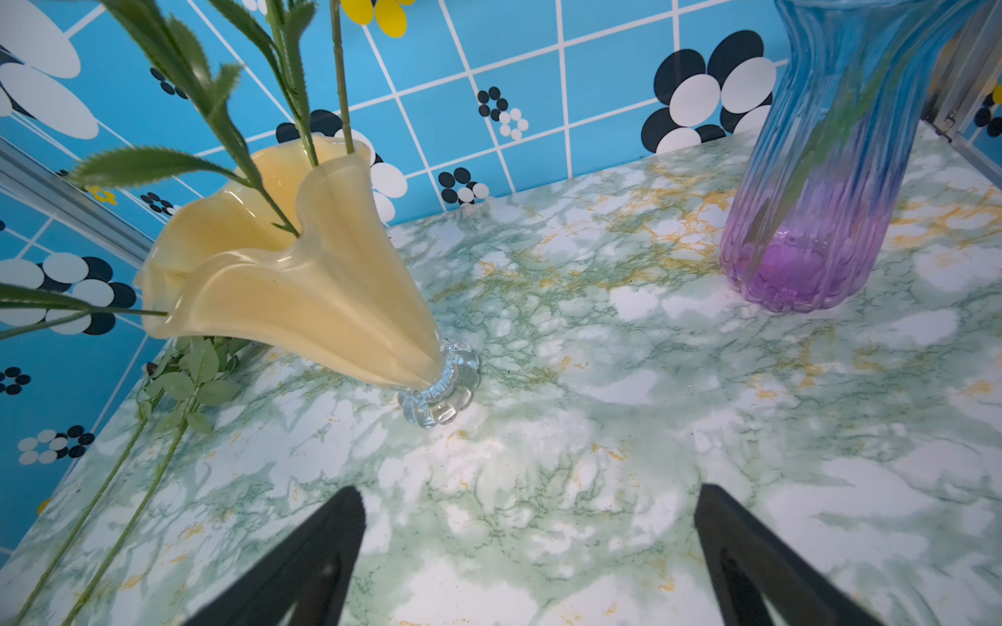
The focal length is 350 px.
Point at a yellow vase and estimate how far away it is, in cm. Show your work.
Location: (321, 294)
Opposite edges: (299, 354), (366, 151)
Apparent span = √((366 - 299)² + (354 - 151)²) = 214 px
Physical span ≈ 12.4 cm
Depth = focal length · physical span / apparent span = 350 · 12.4 / 214 = 20.3 cm
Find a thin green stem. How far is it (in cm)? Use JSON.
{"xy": [162, 468], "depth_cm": 41.6}
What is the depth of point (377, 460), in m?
0.339
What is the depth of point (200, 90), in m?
0.107
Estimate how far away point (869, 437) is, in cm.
23.6
